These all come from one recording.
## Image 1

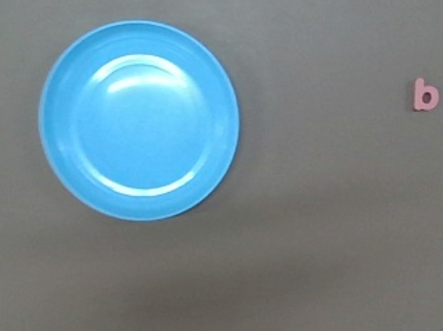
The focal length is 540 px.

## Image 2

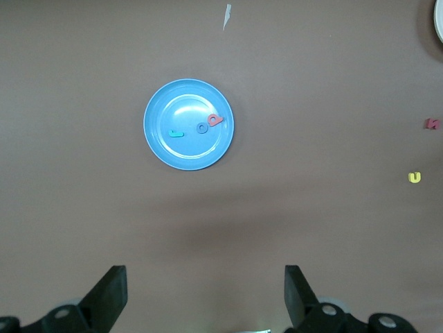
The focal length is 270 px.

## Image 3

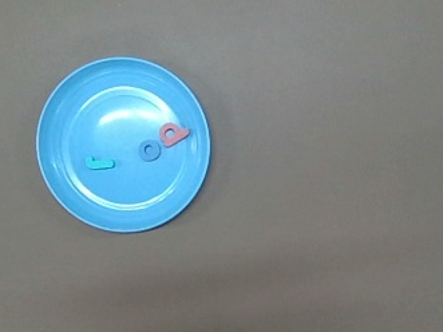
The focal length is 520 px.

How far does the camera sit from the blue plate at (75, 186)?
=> 0.609 metres
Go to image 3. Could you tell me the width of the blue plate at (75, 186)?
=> 0.197 metres
